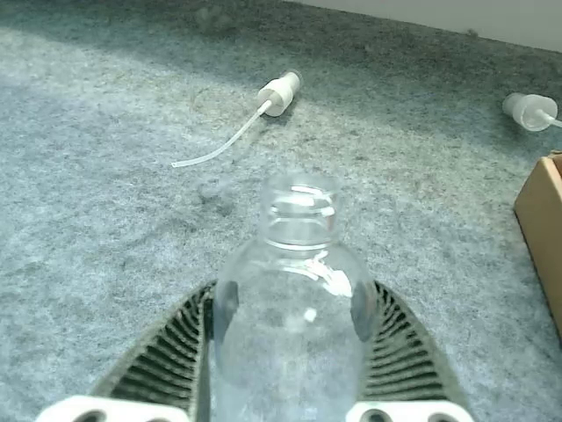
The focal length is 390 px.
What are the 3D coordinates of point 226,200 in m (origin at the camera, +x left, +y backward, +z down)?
(0.041, -0.250, -0.007)

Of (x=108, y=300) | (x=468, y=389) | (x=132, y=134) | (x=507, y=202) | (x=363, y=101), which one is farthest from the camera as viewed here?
(x=363, y=101)

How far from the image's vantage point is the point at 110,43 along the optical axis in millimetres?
369

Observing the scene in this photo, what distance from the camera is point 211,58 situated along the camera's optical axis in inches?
14.00

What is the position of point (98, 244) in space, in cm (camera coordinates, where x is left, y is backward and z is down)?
(11.0, -22.8, 1.9)

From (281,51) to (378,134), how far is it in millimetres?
137

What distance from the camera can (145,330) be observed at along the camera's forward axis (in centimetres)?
19.5

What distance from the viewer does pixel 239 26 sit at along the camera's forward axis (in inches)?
15.41

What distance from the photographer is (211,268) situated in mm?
219

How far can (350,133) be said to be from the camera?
29.4 cm

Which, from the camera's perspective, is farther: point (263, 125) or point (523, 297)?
point (263, 125)

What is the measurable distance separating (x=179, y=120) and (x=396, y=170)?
16.4 cm

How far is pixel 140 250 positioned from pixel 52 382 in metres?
0.076

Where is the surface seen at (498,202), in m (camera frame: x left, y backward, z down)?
(-0.132, -0.253, -0.006)

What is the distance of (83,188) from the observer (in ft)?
0.836

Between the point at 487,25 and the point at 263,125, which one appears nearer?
the point at 263,125

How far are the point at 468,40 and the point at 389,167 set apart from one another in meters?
0.198

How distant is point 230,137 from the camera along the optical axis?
0.289m

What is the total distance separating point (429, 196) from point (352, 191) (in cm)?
4.9

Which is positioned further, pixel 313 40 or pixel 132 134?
pixel 313 40

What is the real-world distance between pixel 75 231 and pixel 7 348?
0.231 ft

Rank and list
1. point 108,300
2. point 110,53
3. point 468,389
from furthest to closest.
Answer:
point 110,53 > point 108,300 > point 468,389

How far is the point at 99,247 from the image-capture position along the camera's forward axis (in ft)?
0.742
